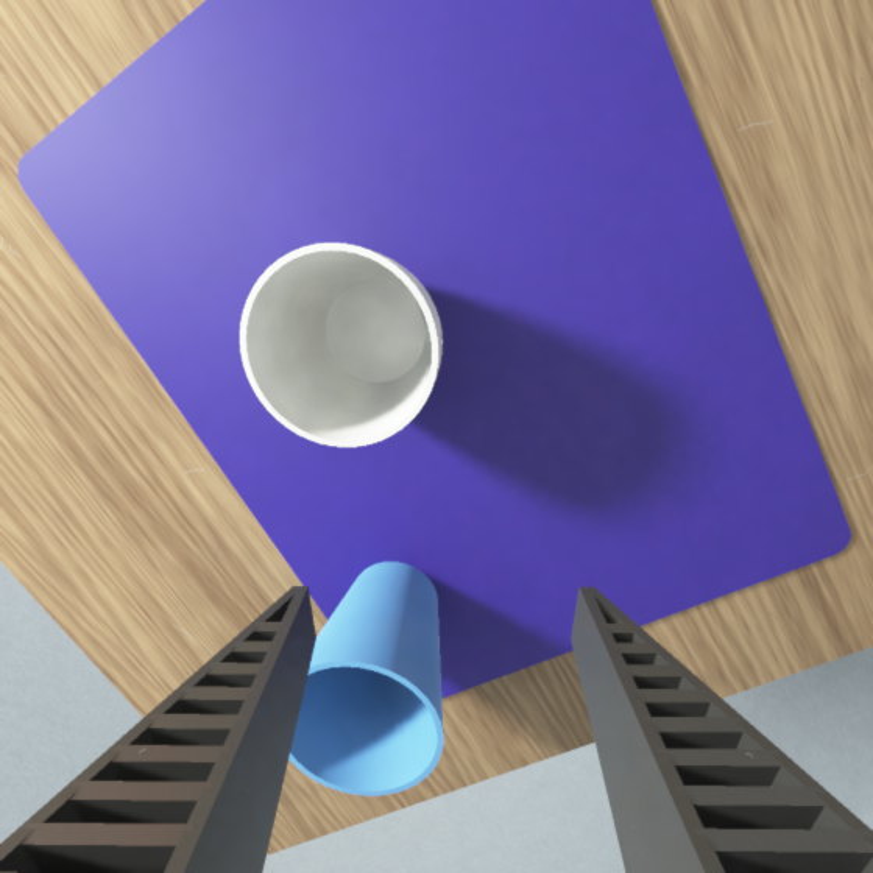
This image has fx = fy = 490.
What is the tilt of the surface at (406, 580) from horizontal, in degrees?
83°.
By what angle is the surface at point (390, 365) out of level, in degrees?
0°.
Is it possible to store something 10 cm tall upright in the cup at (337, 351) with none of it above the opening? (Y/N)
N.
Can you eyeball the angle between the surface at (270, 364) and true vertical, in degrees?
2°.
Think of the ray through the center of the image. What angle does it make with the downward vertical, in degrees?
19°.
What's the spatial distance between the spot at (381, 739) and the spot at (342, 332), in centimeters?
22 cm.
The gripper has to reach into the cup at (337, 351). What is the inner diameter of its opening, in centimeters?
8 cm.
